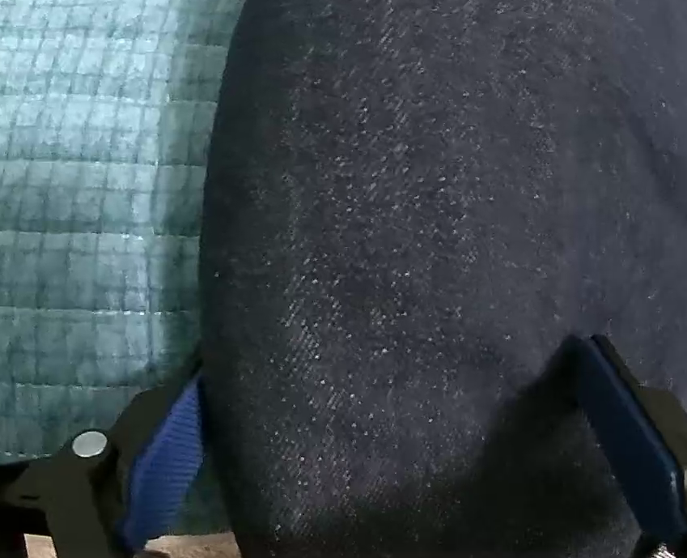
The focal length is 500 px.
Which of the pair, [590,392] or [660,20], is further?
[660,20]

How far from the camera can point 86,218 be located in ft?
0.353

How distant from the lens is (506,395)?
0.108m

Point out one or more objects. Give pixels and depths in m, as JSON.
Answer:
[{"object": "dark navy denim garment", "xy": [487, 95], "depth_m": 0.108}]

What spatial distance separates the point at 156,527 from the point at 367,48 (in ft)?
0.342

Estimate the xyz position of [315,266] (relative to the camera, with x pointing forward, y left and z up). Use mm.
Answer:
(95, 5, 2)

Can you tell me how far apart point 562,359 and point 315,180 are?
2.91 inches

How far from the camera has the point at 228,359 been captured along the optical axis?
0.314 feet

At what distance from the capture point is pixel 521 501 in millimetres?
109

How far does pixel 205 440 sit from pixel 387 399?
0.041 meters

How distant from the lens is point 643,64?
0.131 meters

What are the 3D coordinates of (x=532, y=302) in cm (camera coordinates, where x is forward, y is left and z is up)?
(11.1, -4.4, -0.6)

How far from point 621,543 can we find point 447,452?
0.236 ft

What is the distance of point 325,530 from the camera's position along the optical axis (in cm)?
9.4

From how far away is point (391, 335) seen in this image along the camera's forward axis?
0.099 m

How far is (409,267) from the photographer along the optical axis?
0.328 ft
